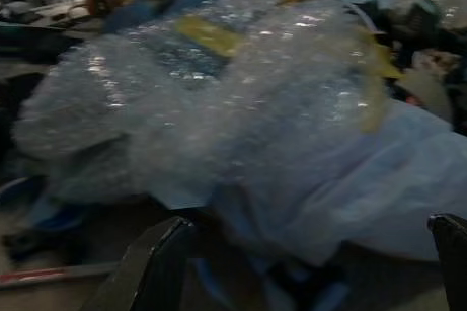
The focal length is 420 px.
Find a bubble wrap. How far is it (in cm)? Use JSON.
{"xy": [140, 110], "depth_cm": 18.8}
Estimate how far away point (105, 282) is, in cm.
7.5
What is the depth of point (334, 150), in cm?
19.5
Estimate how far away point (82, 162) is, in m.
0.225
